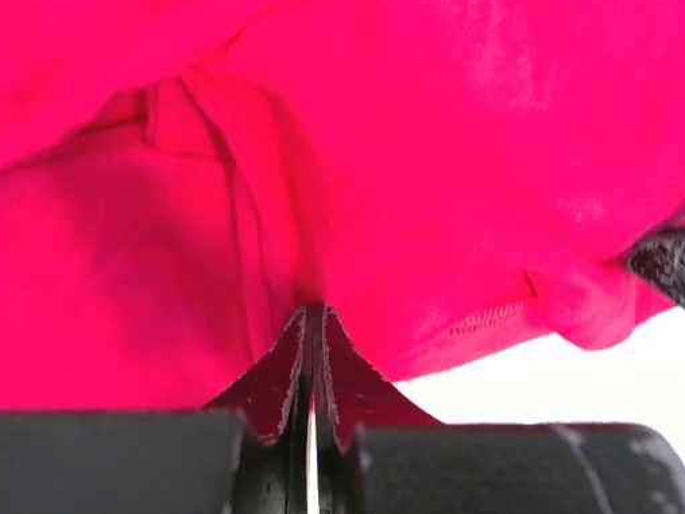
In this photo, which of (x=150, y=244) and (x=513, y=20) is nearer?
(x=150, y=244)

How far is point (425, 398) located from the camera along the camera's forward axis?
185mm

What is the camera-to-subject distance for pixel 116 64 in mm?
111

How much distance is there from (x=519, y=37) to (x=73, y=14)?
120mm

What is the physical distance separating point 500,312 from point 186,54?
12.3 centimetres

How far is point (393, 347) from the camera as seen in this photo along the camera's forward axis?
0.155m

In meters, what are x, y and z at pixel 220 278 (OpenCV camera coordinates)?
(-0.032, 0.006, 0.138)

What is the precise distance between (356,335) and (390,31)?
8.3cm

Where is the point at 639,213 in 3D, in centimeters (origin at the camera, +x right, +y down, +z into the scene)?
(10.4, -1.5, 18.8)

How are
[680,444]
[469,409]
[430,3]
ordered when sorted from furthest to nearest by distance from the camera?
[680,444], [469,409], [430,3]

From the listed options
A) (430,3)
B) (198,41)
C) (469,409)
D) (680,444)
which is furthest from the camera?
(680,444)

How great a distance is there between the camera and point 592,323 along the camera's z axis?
189mm

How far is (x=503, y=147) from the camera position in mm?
160

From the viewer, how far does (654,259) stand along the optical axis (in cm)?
18.8

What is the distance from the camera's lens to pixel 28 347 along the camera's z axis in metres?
0.123

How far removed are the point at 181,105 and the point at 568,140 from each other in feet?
0.396

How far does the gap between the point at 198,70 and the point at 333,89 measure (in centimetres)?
3.3

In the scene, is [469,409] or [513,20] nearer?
[513,20]

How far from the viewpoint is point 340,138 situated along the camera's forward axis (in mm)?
135

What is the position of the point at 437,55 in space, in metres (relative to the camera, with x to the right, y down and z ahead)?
(0.026, -0.055, 0.145)

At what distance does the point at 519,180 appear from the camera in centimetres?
16.5

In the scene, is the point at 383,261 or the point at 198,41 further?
the point at 383,261

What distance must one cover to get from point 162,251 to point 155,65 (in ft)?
0.146
